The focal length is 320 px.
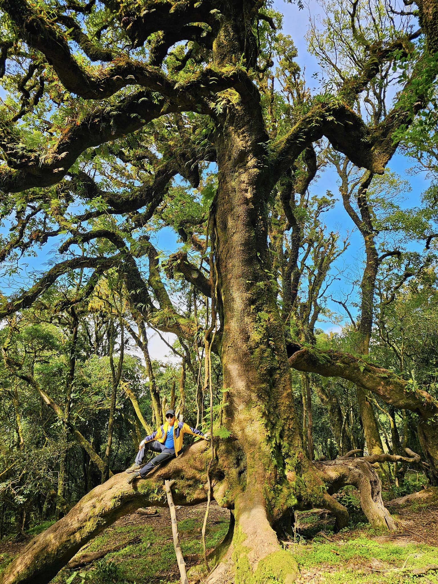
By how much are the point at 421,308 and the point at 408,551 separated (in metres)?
8.91

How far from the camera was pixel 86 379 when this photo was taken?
1146 cm

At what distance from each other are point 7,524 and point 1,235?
10130 millimetres

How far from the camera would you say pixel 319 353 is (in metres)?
6.53

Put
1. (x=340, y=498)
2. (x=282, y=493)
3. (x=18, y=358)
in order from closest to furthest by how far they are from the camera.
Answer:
1. (x=282, y=493)
2. (x=340, y=498)
3. (x=18, y=358)

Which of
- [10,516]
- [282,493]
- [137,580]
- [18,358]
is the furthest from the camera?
[10,516]

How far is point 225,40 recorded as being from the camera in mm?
6723

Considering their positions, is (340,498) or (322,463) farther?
(340,498)

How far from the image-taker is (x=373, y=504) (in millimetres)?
5199

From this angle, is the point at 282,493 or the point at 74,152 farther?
the point at 74,152

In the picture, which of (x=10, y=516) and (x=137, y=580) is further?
(x=10, y=516)

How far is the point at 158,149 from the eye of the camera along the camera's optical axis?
34.9 ft

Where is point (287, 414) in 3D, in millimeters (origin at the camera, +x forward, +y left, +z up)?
(4758, -1022, -1814)

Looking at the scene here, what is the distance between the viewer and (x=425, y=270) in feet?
38.0

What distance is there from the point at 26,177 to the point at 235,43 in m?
5.10

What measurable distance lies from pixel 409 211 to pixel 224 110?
29.5 feet

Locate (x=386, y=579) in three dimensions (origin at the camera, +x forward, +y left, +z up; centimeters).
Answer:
(291, -152, -261)

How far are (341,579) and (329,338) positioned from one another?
15567 millimetres

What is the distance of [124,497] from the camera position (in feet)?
15.5

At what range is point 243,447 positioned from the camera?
442 cm

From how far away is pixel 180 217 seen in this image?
413 inches

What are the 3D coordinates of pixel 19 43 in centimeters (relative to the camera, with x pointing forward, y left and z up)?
(680, 423, 527)

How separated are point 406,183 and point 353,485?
1216 cm
